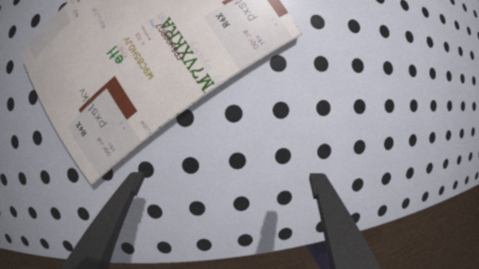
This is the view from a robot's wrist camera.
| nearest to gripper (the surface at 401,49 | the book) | The book. |
